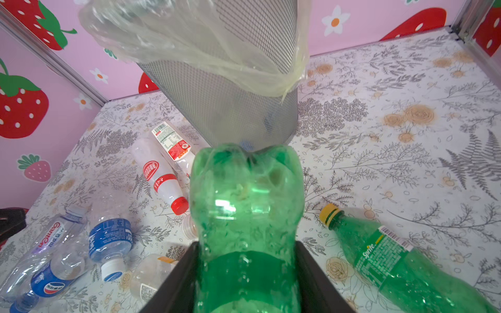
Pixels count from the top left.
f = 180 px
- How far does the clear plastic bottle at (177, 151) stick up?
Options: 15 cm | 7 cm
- 7 cm
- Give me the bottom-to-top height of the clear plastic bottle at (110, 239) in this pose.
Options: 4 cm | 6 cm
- 6 cm
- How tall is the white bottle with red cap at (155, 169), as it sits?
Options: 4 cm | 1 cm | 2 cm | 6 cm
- 6 cm
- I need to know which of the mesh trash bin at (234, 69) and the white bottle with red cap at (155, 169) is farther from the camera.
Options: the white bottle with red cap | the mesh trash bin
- the white bottle with red cap
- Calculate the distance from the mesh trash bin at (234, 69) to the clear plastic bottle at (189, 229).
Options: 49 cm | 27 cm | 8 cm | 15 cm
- 27 cm
